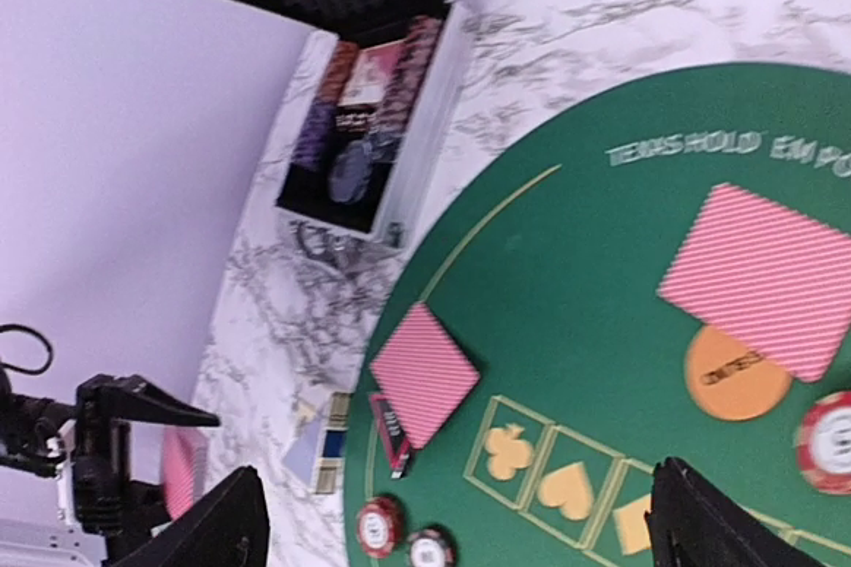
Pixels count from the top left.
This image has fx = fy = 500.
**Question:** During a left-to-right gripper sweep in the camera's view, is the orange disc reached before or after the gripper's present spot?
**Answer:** After

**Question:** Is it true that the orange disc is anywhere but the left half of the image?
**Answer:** Yes

